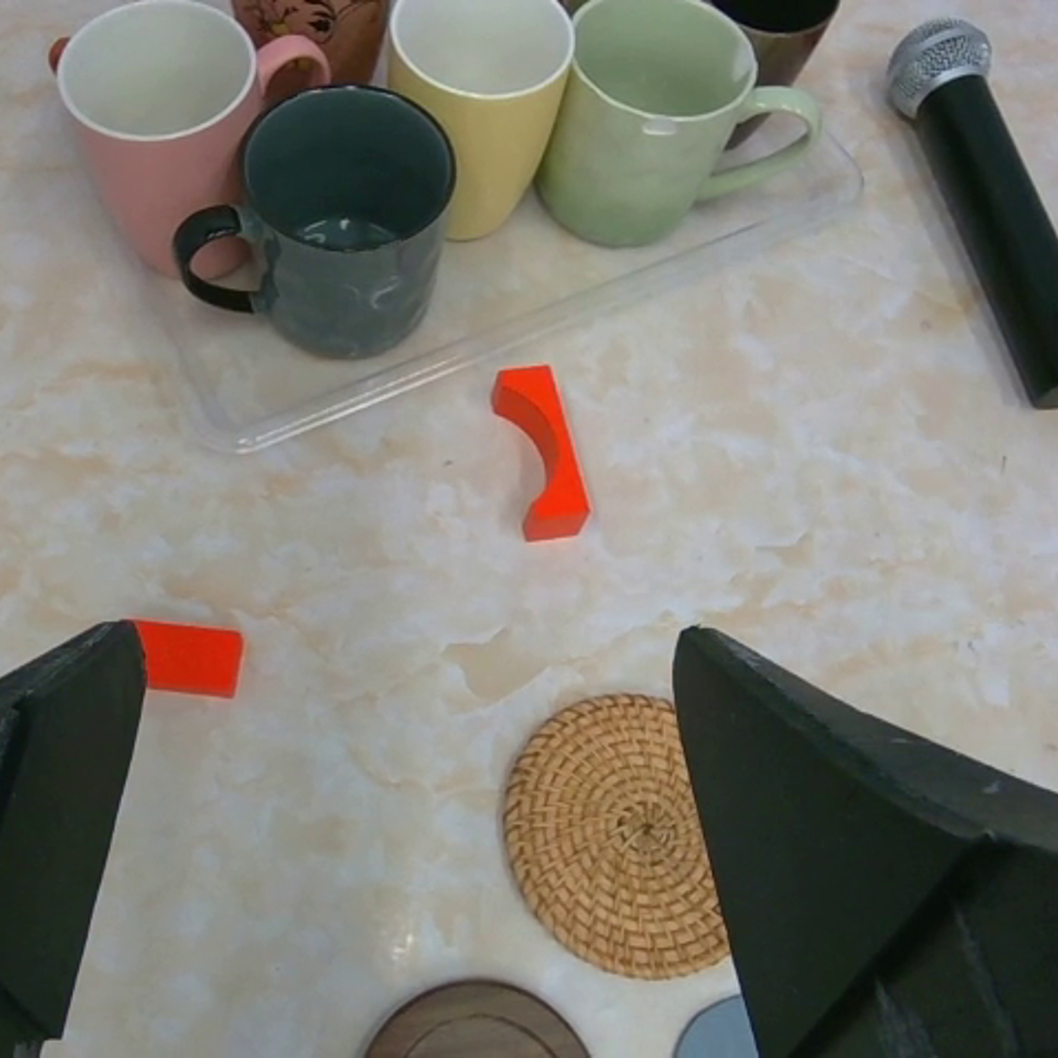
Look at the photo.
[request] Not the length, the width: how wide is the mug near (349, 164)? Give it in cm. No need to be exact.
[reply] 9 cm
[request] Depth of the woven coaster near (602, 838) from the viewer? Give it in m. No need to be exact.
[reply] 0.37 m
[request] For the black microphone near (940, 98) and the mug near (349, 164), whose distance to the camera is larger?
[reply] The black microphone
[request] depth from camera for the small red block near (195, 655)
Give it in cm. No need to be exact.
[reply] 38 cm
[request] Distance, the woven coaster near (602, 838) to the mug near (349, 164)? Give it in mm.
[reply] 314 mm
